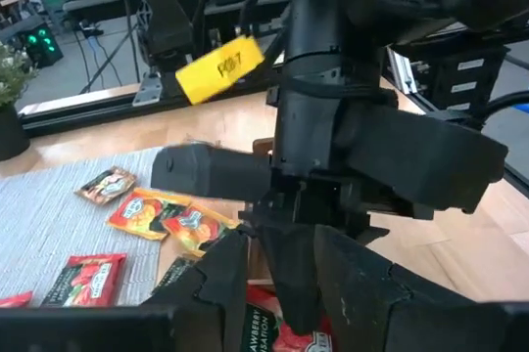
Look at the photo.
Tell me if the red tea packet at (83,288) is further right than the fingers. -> no
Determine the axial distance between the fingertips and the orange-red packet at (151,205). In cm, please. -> 23.5cm
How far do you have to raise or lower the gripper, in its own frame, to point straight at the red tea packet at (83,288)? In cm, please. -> 13.7cm down
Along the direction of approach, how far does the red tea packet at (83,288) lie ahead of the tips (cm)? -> 13.9cm
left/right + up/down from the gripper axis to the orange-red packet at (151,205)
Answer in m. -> 0.122m left, 0.097m down
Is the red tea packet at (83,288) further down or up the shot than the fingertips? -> down
